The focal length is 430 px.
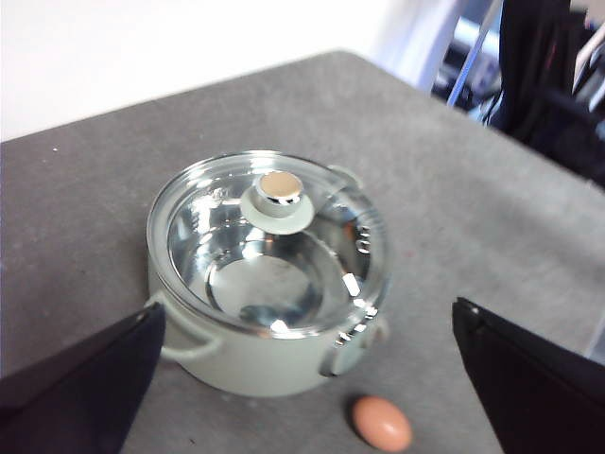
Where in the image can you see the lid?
(272, 237)

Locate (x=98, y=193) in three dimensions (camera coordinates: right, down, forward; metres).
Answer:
(-0.297, -0.048, 0.607)

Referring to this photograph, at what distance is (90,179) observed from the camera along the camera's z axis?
2.044ft

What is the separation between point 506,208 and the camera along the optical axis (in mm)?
747

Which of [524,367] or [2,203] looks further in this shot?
[2,203]

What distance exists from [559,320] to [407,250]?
0.22 metres

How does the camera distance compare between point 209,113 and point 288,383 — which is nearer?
point 288,383

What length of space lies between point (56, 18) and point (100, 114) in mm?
170

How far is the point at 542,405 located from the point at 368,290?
0.31 m

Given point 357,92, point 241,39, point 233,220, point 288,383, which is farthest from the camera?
point 357,92

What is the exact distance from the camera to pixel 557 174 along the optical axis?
85.3 cm

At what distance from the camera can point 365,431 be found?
42.0 centimetres

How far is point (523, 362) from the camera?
9.7 centimetres

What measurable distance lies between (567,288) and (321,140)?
46.6cm

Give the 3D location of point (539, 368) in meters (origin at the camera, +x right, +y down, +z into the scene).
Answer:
(0.049, 0.030, 0.092)

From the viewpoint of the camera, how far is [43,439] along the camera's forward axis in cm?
8.0

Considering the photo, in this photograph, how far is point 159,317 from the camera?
12.5 centimetres

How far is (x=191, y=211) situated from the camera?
0.46 metres
